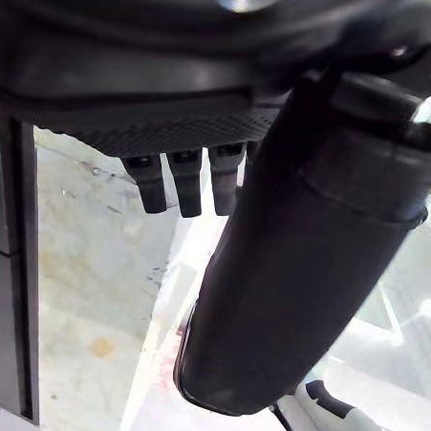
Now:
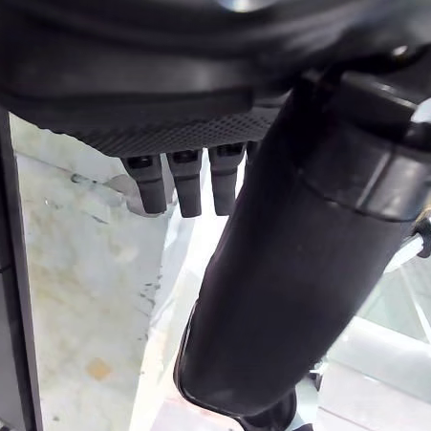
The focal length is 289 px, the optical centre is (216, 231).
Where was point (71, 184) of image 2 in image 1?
[90, 176]
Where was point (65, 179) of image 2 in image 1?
[84, 171]
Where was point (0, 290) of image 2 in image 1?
[7, 274]
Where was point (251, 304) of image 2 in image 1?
on the gripper
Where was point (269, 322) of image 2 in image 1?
on the gripper
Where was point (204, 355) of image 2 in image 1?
on the gripper
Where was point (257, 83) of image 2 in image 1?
on the gripper
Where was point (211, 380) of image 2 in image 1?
on the gripper
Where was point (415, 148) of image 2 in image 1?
on the gripper
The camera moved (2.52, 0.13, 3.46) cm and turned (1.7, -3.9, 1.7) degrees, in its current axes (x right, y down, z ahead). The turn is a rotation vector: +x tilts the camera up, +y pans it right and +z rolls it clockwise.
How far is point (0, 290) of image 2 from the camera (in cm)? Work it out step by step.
Match in image 1: (7, 274)
Lens distortion: small
Without the rotation = (7, 274) rotated by (-1.7, 3.9, -1.7) degrees = (36, 286)
Parallax in x = 36 - 0 = 36 px
Pixels from centre = 36 - 216 = -180 px
Depth = (focal length * move right - pixels from centre * move ahead) / parallax = (289 * 2.52 - (-180) * 3.46) / 36 = (728.28 - (-622.8)) / 36 = 1351.08 / 36 = 37.5 cm
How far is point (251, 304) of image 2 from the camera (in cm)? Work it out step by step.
Match in image 1: it moves with the camera, so can't triangulate
Estimated depth ≈ 6.0 cm
